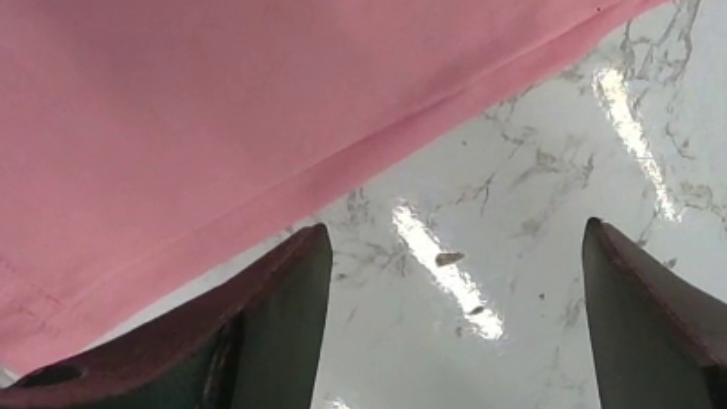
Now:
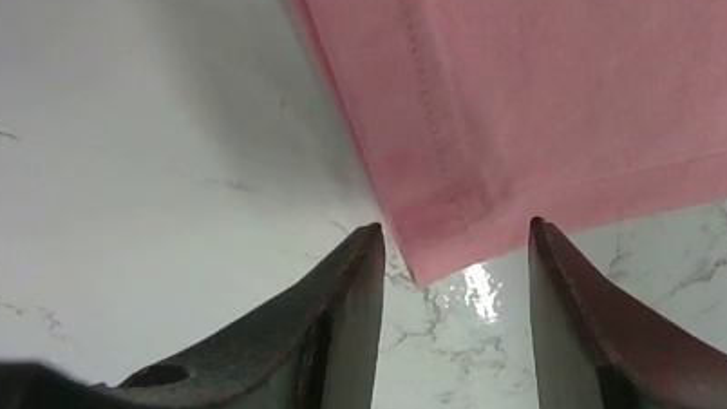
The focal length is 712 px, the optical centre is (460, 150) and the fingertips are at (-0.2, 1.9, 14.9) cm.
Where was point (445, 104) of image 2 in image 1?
out of view
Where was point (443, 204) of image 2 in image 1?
[14, 314]
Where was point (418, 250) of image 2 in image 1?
[7, 353]
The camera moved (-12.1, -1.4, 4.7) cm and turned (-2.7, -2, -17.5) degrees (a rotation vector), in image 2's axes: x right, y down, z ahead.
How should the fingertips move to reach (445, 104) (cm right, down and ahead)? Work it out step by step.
Match in image 1: out of view, so can't triangulate
Depth ≈ 14.5 cm
Right of the camera = (x - centre x) × depth / focal length = (445 - 460) × 14.5 / 712 = -0.3 cm
Down from the camera = (y - centre y) × depth / focal length = (104 - 150) × 14.5 / 712 = -0.9 cm
From the fingertips = (right, down, depth) - fingertips = (-0.3, -0.9, 14.5) - (-0.2, 1.9, 14.9) = (-0.1, -2.8, -0.4) cm
Would closing now pinch that exact spot? no
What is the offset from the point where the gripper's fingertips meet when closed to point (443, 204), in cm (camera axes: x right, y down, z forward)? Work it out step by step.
Match in image 1: (14, 314)
Lens distortion: small
Corrected for the turn = (14, 314) rotated by (2.7, 2, 17.5) degrees = (27, 143)
Parallax in x = 27 - 443 = -416 px
Pixels from centre = 27 - 460 = -433 px
Depth = (focal length × move right - pixels from centre × move ahead) / parallax = (712 × (-12.1) - (-433) × 4.7) / (-416) = (-8615.2 - (-2035.1)) / (-416) = -6580.1 / (-416) = 15.8 cm
Right of the camera = (x - centre x) × depth / focal length = (443 - 460) × 15.8 / 712 = -0.4 cm
Down from the camera = (y - centre y) × depth / focal length = (204 - 150) × 15.8 / 712 = 1.2 cm
From the fingertips = (right, down, depth) - fingertips = (-0.4, 1.2, 15.8) - (-0.2, 1.9, 14.9) = (-0.2, -0.7, 0.9) cm
Would closing now pinch that exact spot? maybe
